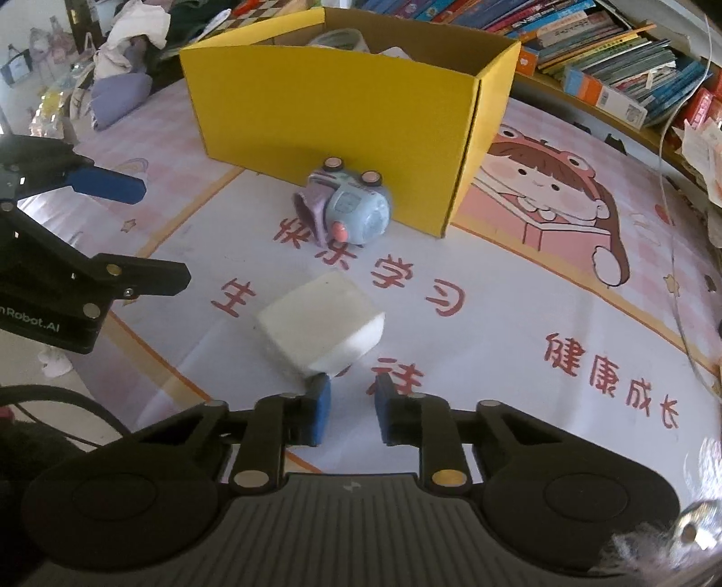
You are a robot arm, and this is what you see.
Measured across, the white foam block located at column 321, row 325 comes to 5.0 cm.
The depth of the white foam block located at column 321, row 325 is 15.8 cm.
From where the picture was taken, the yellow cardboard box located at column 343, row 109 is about 18.2 cm away.
